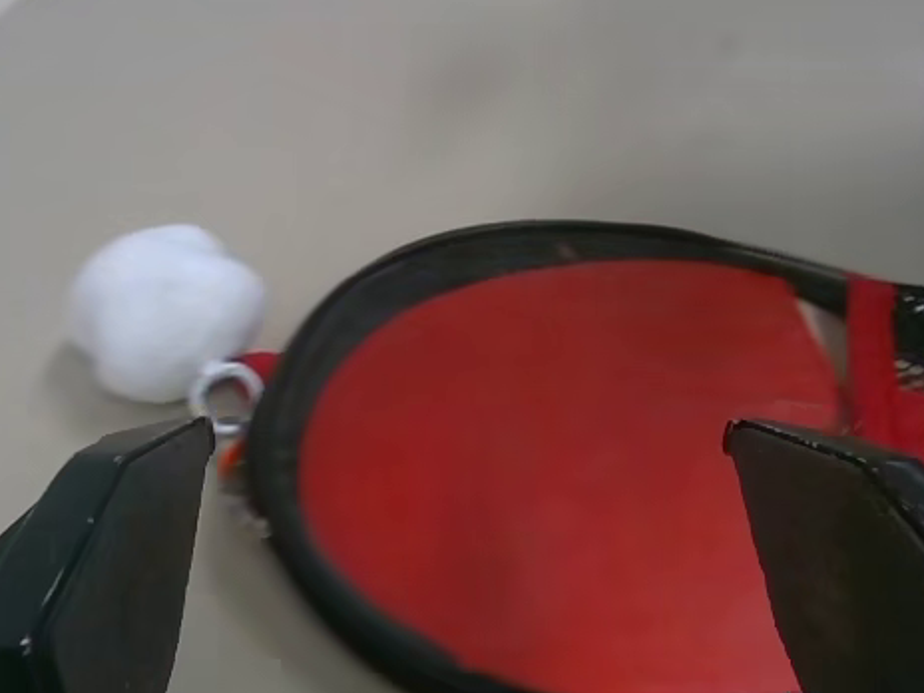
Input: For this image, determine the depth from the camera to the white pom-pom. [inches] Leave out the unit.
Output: 9.5
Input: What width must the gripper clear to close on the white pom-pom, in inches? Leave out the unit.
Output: 2.2
